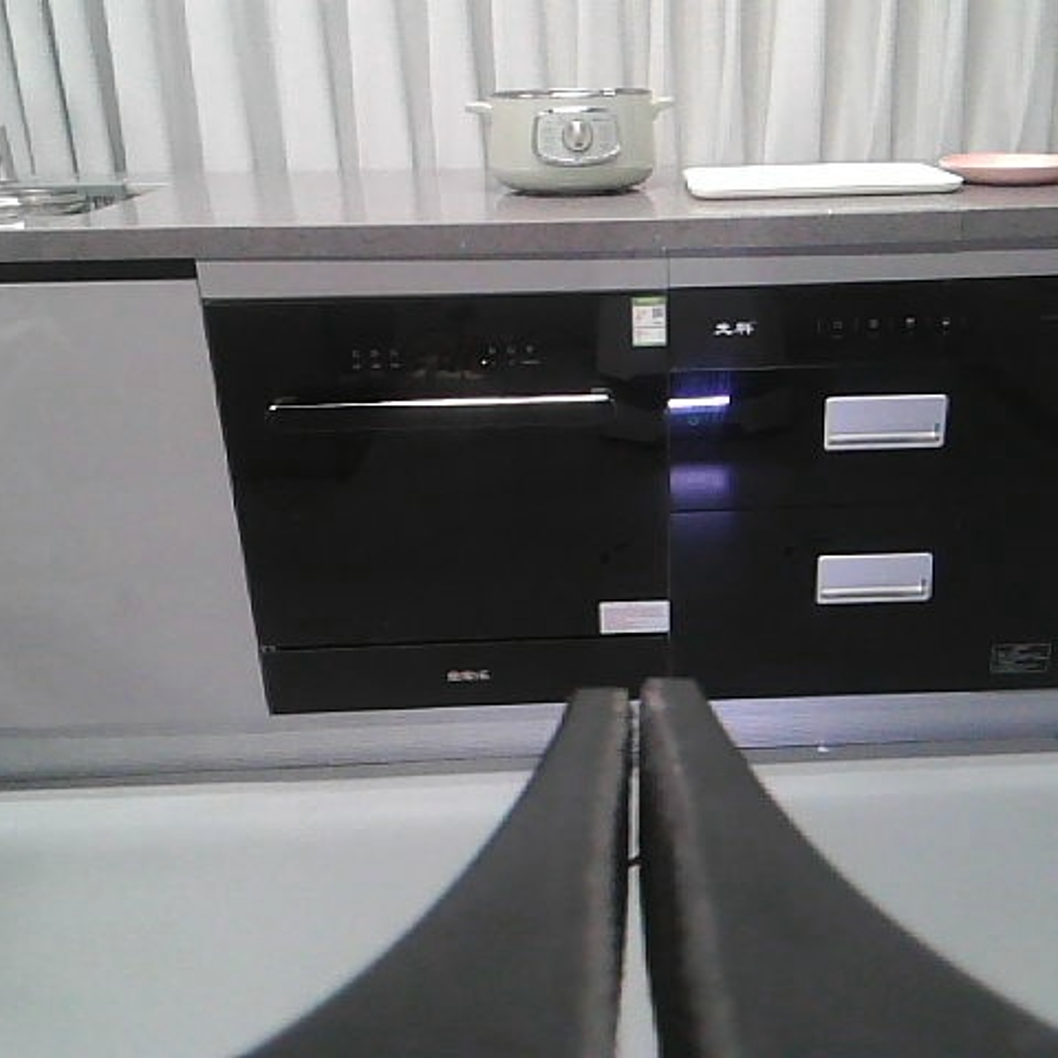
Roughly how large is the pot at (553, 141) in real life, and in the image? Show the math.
True size: about 23.5 cm
Edge pixels: (488, 141), (653, 141)
Size in the image = 653 - 488 = 165 px
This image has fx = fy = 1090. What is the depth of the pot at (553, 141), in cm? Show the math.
Distance = focal length * true size / size in the image = 1090 * 23.5 / 165 = 155.2 cm
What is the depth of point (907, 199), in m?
1.481
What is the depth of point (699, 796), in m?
0.084
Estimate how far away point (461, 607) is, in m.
1.543
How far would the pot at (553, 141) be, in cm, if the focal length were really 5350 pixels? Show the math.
Distance = focal length * true size / size in the image = 5350 * 23.5 / 165 = 762.0 cm
